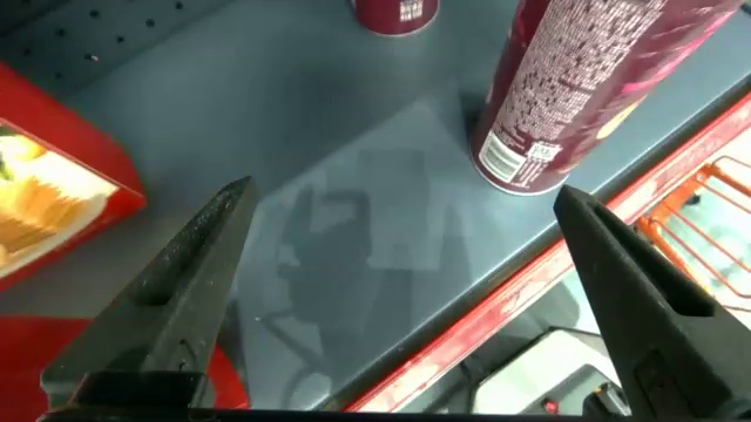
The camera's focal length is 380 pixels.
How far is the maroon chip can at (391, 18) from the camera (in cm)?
28.5
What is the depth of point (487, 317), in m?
0.24
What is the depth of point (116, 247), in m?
0.25
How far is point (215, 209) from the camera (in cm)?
10.4
